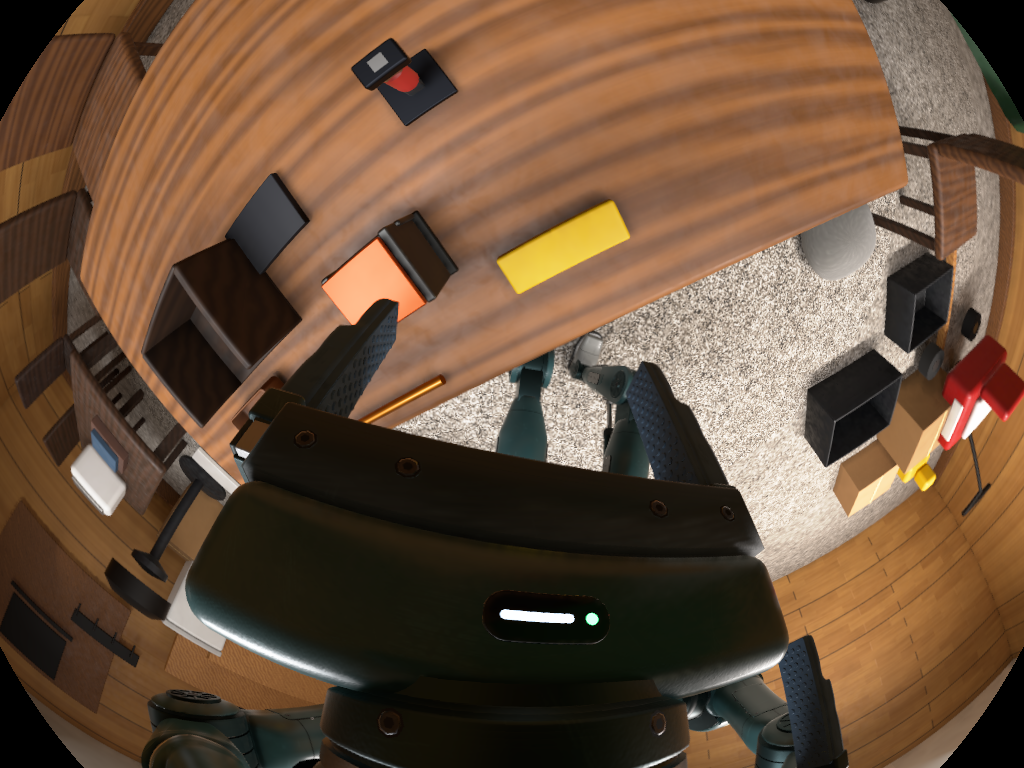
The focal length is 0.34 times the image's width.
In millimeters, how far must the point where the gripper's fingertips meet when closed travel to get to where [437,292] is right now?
216

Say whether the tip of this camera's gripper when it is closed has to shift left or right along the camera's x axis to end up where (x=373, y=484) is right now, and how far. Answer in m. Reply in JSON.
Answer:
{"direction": "left", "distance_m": 0.027}

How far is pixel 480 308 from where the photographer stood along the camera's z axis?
1.403 feet

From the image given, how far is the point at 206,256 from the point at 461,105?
0.363 metres

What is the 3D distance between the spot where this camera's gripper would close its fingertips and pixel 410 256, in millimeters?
221

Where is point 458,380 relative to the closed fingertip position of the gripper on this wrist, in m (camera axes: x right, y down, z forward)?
(-0.080, 0.010, 0.340)

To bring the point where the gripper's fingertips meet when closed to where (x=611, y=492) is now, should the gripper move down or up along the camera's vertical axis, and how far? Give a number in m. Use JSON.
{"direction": "down", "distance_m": 0.037}

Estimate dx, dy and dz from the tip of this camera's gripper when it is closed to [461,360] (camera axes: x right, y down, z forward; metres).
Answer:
(-0.073, -0.017, 0.321)

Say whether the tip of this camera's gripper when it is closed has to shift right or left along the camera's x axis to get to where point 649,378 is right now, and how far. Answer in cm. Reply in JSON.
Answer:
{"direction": "right", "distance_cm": 5.6}

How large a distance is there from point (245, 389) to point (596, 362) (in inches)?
43.84

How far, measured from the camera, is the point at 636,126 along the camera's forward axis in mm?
289

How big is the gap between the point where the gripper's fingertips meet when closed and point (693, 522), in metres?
0.106

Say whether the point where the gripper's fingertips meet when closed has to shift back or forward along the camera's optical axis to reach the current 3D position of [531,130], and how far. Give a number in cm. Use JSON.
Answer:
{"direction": "forward", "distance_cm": 15.0}

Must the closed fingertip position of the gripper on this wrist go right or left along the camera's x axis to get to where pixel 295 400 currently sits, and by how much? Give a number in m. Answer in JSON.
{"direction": "left", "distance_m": 0.058}

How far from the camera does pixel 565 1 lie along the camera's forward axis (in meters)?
0.204

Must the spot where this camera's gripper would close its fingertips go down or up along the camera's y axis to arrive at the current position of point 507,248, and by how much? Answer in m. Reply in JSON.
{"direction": "up", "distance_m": 0.142}

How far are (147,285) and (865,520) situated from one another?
5.739 meters

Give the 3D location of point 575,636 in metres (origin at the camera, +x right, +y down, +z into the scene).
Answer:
(0.009, 0.035, 0.039)

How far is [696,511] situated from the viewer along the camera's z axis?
0.065 m

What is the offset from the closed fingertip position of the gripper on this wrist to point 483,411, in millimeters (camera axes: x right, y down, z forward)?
(-129, 137, 1369)
